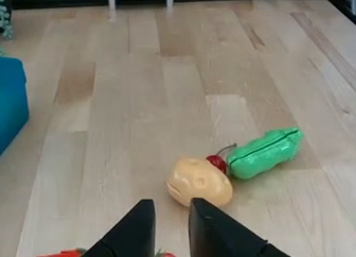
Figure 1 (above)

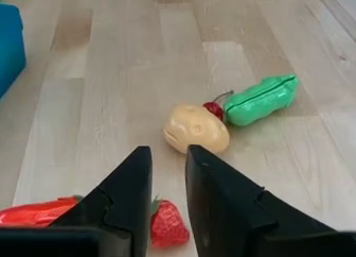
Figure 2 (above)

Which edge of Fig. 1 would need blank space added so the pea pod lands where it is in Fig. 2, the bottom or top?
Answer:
bottom
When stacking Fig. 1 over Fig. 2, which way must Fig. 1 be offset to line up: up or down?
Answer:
up
